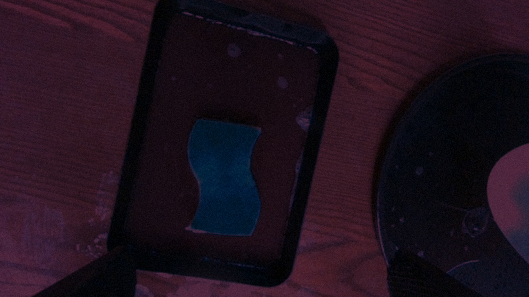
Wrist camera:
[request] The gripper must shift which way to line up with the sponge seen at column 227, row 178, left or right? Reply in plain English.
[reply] That's left.
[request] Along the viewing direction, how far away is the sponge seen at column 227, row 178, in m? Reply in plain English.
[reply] Estimated at 0.343 m.
